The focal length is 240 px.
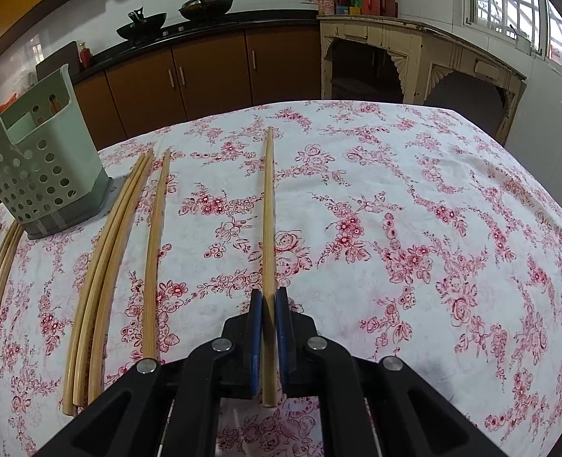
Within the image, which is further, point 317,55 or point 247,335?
point 317,55

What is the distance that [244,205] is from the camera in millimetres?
182

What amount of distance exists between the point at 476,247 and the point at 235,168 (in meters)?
0.22

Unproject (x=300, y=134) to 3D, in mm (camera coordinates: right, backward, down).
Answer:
(22, -259, -104)

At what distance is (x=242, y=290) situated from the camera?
134 millimetres

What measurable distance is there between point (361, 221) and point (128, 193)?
0.20m

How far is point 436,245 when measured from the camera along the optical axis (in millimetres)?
151

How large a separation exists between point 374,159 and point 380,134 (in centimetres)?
6.9

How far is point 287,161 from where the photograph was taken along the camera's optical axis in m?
0.22

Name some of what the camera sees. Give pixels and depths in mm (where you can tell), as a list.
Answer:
- floral tabletop (428, 224): 165 mm
- green perforated holder (38, 173)

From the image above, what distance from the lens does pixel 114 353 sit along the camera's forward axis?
4.07 inches

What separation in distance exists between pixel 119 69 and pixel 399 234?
140.4 cm

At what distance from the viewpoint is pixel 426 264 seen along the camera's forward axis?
14.1 cm

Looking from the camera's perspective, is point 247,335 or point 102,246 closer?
point 247,335

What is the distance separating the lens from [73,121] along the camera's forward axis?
0.14 metres

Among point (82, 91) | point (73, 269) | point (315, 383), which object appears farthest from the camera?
point (82, 91)

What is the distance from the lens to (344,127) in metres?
0.27

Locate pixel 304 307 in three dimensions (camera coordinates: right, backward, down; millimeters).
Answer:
(13, -126, 42)
